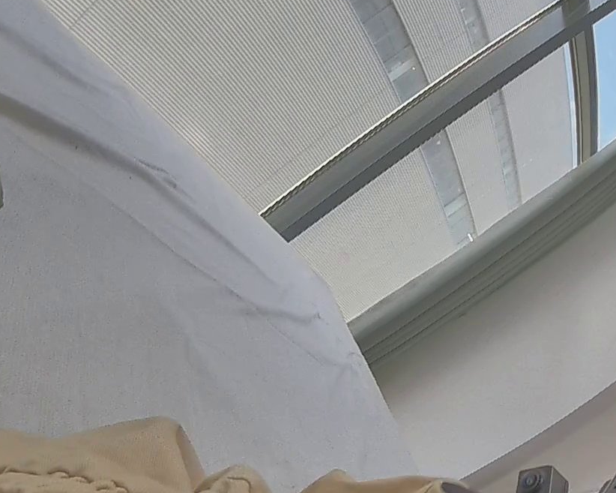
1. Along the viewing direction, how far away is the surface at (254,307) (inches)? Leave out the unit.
25.3
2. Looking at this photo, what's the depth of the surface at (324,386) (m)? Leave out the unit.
0.712
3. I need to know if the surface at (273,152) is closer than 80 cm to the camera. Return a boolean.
False
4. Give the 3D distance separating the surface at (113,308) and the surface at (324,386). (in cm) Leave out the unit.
49.7
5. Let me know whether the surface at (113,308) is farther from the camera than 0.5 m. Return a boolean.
False
